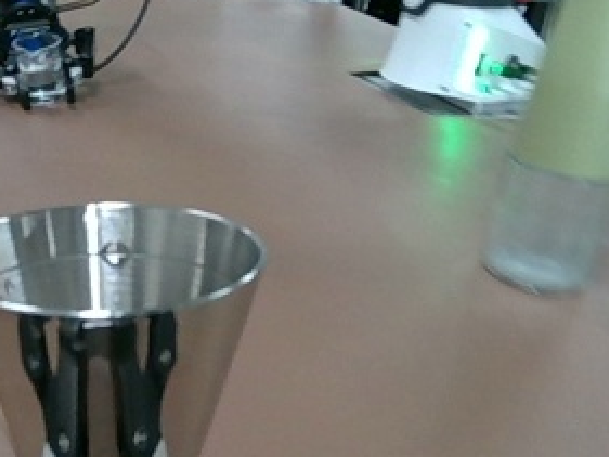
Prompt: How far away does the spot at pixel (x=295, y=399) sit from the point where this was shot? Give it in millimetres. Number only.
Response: 437

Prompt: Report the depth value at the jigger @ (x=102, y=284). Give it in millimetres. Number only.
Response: 120

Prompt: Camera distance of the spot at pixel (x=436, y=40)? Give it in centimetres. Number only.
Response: 103.5

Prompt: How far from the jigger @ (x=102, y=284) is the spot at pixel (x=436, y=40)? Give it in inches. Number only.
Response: 37.9

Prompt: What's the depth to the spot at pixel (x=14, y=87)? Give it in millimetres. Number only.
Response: 807

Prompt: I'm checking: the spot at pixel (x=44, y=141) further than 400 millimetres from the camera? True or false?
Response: True.

